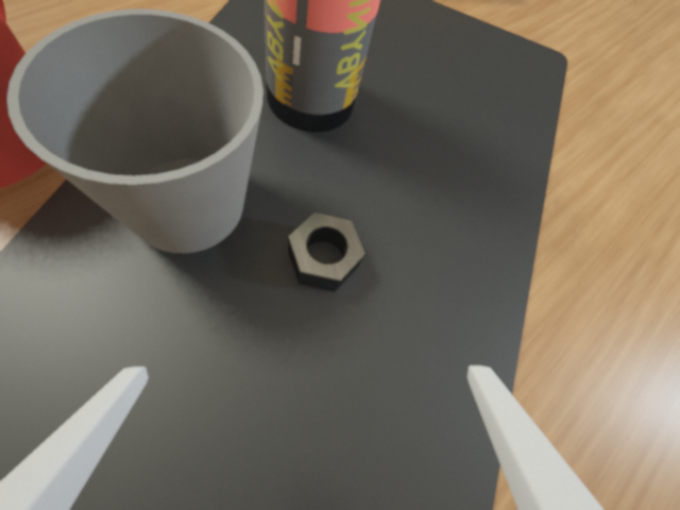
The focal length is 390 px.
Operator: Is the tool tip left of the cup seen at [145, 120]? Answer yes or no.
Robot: No.
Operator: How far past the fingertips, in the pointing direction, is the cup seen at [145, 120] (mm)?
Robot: 113 mm.
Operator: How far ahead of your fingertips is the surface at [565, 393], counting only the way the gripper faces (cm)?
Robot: 7.2 cm.
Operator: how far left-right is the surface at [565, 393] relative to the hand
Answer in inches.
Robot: 4.7 in to the right.
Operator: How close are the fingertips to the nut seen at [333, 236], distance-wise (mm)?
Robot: 106 mm.
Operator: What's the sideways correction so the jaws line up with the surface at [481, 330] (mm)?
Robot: 79 mm to the right.
